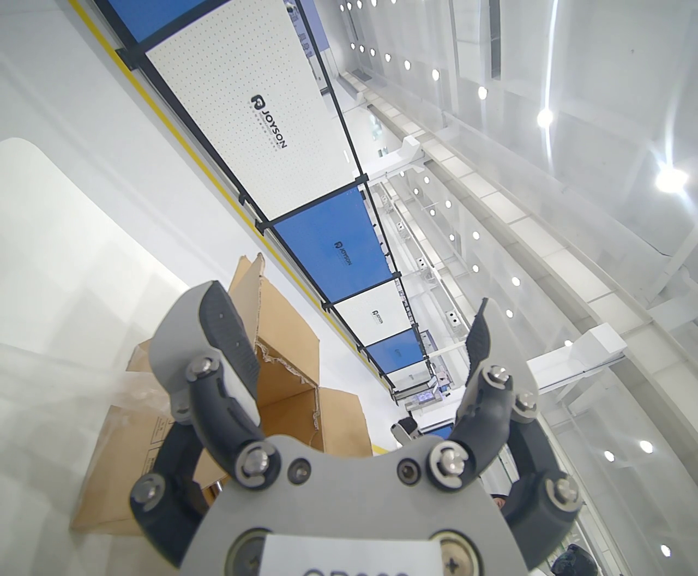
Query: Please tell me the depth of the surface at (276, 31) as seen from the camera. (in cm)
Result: The depth is 159.0cm.
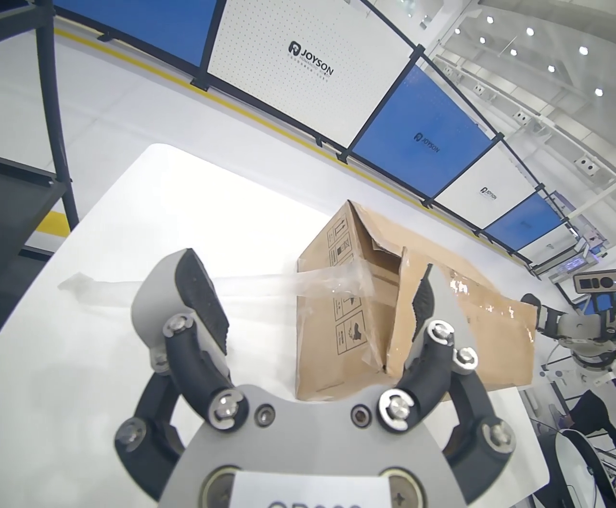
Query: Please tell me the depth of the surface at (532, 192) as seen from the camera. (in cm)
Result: The depth is 307.3cm.
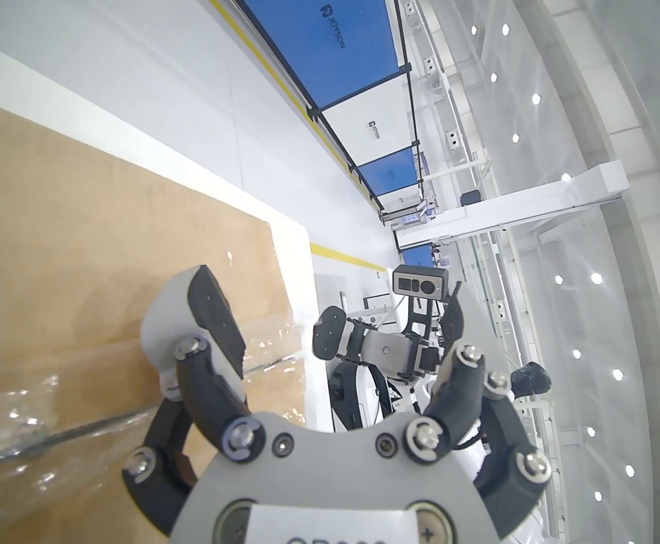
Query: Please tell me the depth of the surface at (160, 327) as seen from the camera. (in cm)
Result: The depth is 8.5cm.
